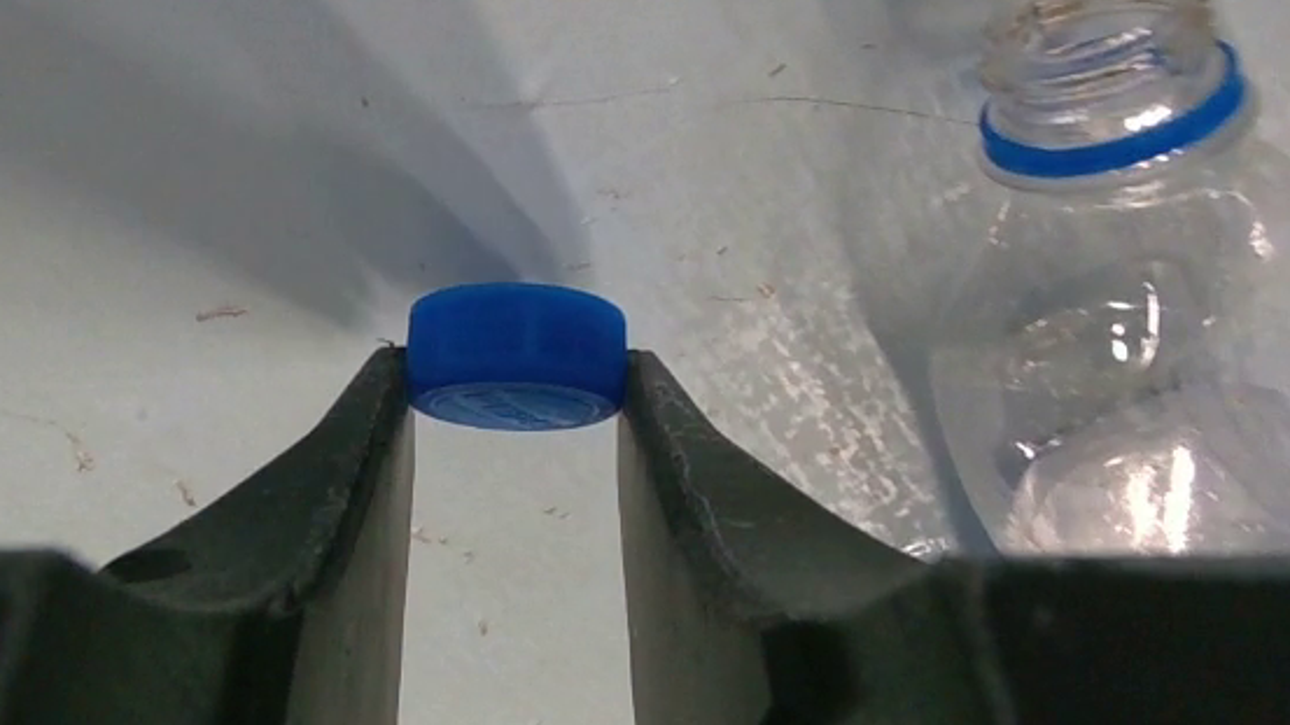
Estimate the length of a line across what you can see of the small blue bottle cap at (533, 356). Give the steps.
Real size ≈ 2.9 cm
Opposite edges: (407, 356), (626, 356)
Apparent size = 626 - 407 = 219 px
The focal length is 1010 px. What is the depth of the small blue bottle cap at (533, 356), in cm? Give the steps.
Depth = focal length × real size / apparent size = 1010 × 2.9 / 219 = 13.4 cm
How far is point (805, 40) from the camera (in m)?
0.139
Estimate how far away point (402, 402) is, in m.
0.116
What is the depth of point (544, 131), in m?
0.141
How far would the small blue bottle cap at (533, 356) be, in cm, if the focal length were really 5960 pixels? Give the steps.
Depth = focal length × real size / apparent size = 5960 × 2.9 / 219 = 78.9 cm
